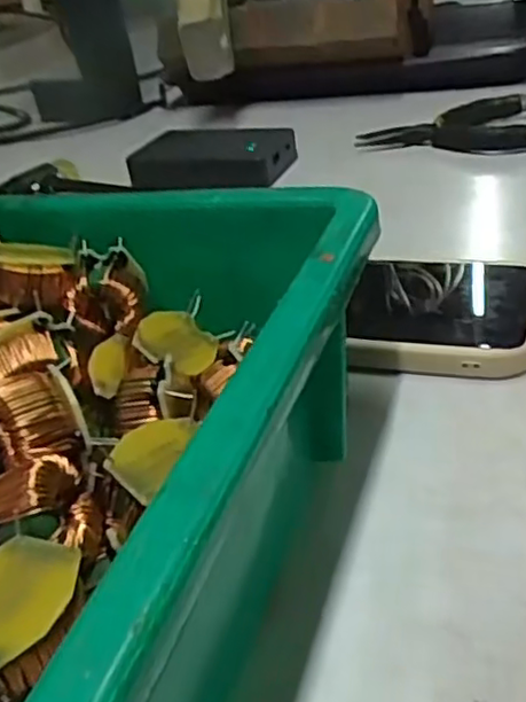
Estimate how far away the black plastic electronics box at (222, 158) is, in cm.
52.3
